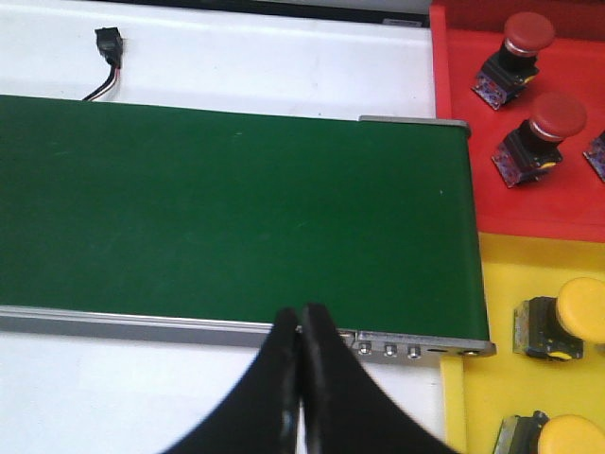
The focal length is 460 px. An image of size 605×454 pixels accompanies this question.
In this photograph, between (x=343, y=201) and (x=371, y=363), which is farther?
(x=371, y=363)

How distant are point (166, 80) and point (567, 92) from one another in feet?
1.21

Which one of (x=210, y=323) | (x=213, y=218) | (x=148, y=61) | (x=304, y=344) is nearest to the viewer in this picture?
(x=304, y=344)

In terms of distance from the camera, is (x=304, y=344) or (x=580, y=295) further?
(x=580, y=295)

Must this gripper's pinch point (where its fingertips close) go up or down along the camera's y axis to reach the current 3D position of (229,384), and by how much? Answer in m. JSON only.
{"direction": "down", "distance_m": 0.082}

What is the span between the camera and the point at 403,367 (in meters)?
0.32

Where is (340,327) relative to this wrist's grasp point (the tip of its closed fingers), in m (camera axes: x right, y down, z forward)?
(0.021, 0.032, 0.150)

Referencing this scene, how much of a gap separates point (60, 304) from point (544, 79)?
1.437 feet

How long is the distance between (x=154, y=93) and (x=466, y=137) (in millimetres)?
271

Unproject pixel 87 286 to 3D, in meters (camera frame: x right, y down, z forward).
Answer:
(-0.124, 0.041, 0.274)

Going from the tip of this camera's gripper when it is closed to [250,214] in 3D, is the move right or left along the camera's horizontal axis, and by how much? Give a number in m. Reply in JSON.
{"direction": "left", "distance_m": 0.034}

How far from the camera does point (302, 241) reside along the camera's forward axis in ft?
0.95

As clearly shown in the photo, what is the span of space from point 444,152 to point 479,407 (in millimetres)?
171

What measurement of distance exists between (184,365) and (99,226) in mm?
111

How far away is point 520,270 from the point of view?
35.3 centimetres

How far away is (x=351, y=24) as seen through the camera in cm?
46.7

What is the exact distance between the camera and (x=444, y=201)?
30.3 cm

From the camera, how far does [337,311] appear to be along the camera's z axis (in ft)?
0.89

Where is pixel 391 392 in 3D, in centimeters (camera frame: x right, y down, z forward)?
(6.3, 11.9, 31.7)

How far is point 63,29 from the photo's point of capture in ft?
1.49

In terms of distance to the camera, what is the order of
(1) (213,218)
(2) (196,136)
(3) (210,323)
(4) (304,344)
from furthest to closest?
(2) (196,136) > (1) (213,218) > (3) (210,323) > (4) (304,344)

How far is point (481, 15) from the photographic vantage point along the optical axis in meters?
0.45

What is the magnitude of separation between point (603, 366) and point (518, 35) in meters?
0.25

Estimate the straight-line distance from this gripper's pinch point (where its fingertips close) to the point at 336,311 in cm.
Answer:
15.7

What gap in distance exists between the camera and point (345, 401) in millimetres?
73

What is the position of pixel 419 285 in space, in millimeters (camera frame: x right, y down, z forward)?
(71, 41, 278)

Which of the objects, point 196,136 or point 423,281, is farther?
point 196,136
